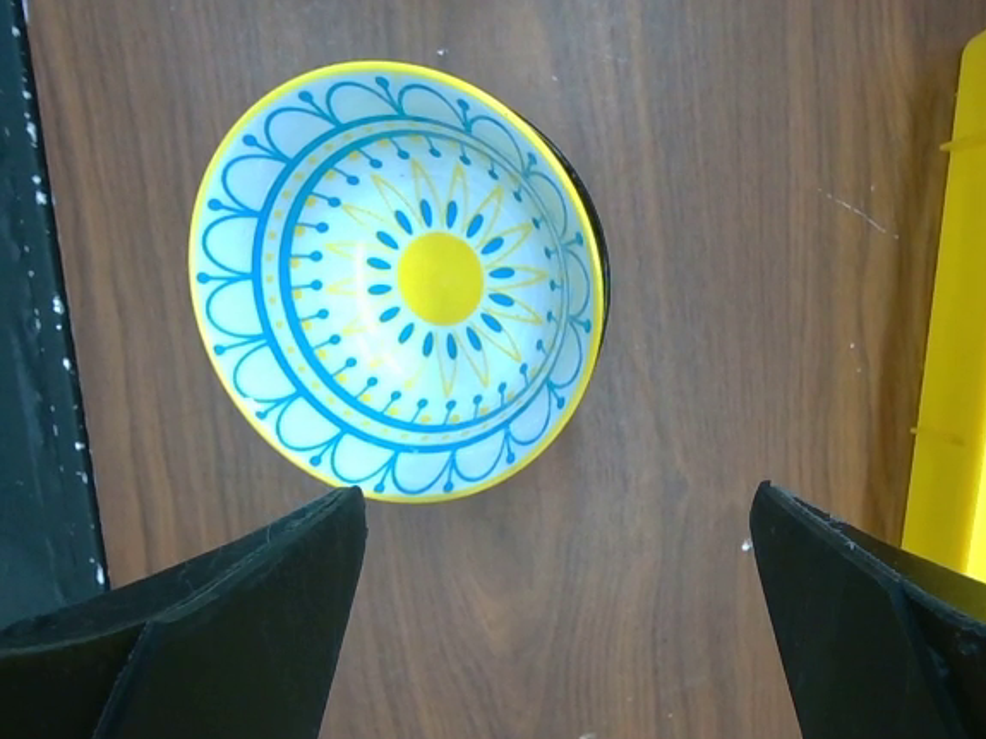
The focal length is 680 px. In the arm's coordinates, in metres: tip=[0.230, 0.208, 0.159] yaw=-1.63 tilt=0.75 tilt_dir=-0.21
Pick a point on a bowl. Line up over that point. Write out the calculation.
Bowl: pixel (402, 271)
Where the gripper would land: (537, 461)
Error right in the image: about -0.040 m
Error up in the image: about 0.056 m
Image right, in the arm's axes = (cos(yaw), sin(yaw)) = (cos(-1.63), sin(-1.63)) = (-0.059, -0.998)
Image up, in the arm's axes = (-sin(yaw), cos(yaw)) = (0.998, -0.059)
Move = error right * image right + error up * image up = -0.040 * (-0.059, -0.998) + 0.056 * (0.998, -0.059) = (0.058, 0.037) m
New position = tip + move = (0.230, 0.208) + (0.058, 0.037) = (0.288, 0.245) m
Distance to move = sqrt(0.058^2 + 0.037^2) = 0.069 m
Lined up already (within 0.02 m)? 0.069 >= 0.02, so no
